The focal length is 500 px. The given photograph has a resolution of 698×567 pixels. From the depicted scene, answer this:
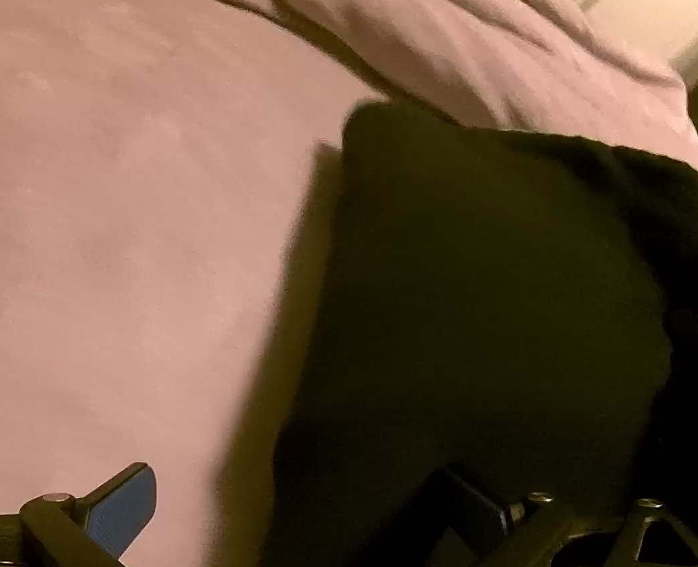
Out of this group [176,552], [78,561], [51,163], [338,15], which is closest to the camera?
[78,561]

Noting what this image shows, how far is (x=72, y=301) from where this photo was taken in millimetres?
183

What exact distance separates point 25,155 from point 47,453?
0.151 m

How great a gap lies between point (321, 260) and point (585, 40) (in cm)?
65.7

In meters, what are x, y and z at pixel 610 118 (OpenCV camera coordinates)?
(0.284, -0.186, 0.472)

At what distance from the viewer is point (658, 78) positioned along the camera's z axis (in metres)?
0.744

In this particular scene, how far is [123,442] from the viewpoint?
0.164 m

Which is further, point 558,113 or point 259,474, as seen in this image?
point 558,113

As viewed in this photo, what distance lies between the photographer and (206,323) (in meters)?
0.212

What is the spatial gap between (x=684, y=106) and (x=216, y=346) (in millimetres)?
980

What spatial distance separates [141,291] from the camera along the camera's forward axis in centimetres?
20.4

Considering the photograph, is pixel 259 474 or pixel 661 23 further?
pixel 661 23

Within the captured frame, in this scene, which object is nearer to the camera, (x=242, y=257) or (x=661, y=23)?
(x=242, y=257)

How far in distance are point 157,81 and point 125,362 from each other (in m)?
0.199

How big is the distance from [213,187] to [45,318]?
0.119 meters

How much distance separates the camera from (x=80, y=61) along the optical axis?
10.46 inches

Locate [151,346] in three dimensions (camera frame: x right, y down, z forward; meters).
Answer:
(-0.080, 0.024, 0.192)

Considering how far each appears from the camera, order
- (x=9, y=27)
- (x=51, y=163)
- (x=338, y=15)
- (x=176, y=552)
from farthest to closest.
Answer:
(x=338, y=15), (x=9, y=27), (x=51, y=163), (x=176, y=552)

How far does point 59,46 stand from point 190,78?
0.094 metres

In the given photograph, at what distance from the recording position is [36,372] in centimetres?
15.9

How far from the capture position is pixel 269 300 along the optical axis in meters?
0.238

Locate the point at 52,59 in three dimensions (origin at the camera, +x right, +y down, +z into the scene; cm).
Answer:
(-18.0, -15.0, 25.5)

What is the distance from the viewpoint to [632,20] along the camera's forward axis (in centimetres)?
152.9
